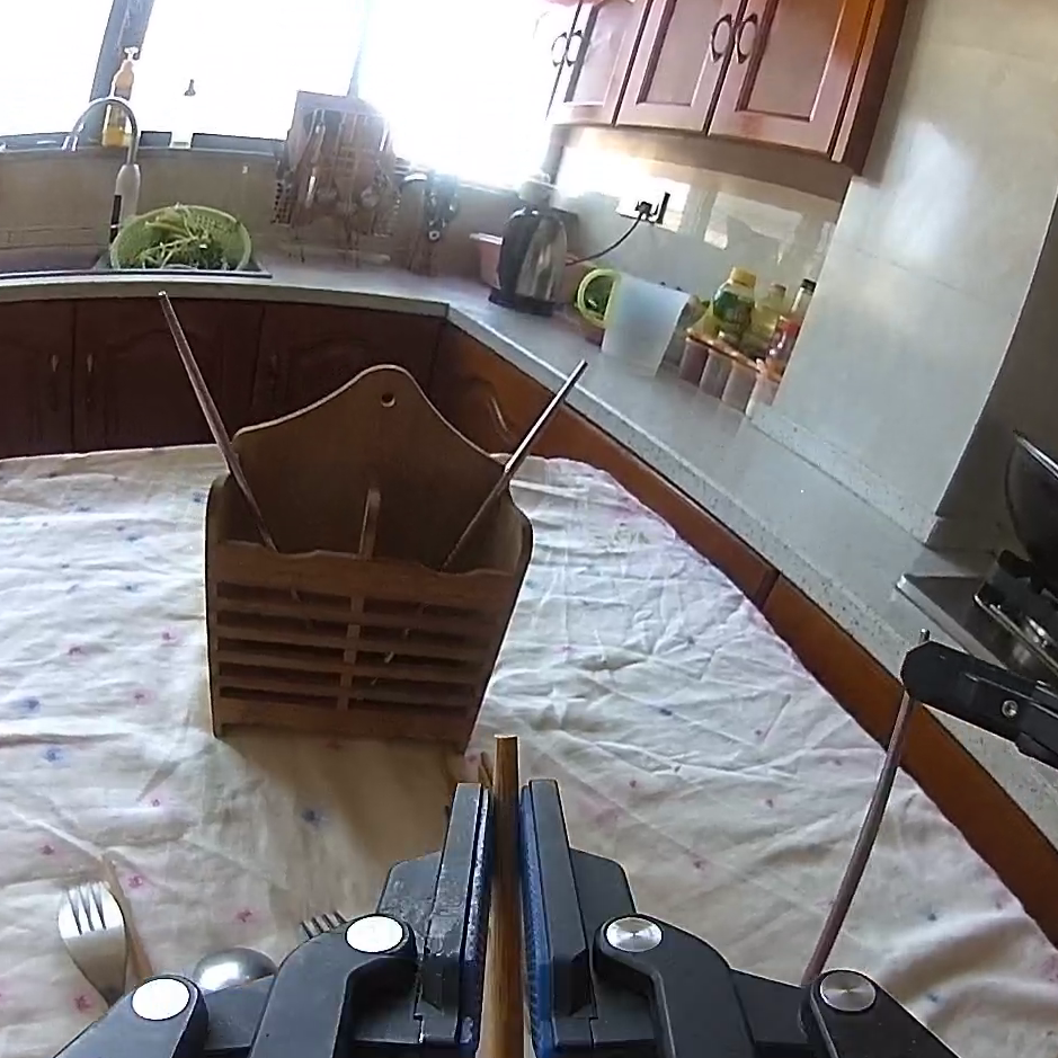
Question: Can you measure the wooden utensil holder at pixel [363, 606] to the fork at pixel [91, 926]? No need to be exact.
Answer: 19 centimetres

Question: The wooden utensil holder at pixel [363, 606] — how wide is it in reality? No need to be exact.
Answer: 15 centimetres

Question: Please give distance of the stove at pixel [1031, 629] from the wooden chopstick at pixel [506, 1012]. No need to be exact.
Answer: 76 centimetres

